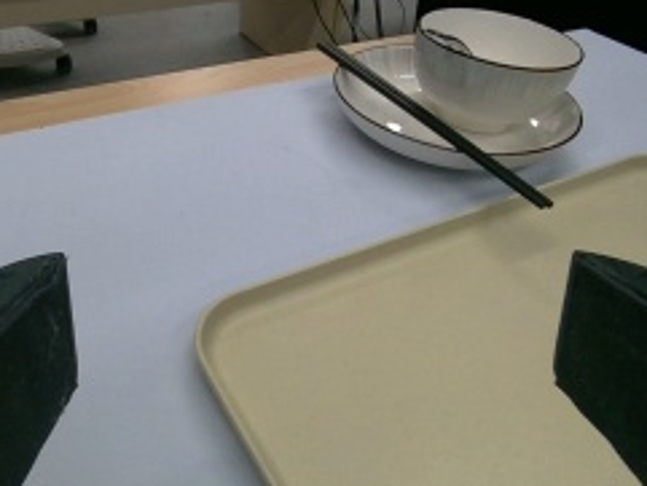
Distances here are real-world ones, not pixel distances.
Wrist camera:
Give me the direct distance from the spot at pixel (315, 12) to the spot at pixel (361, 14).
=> 0.162 m
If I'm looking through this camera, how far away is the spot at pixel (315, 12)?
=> 1.765 m
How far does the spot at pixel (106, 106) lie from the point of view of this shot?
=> 0.478 m
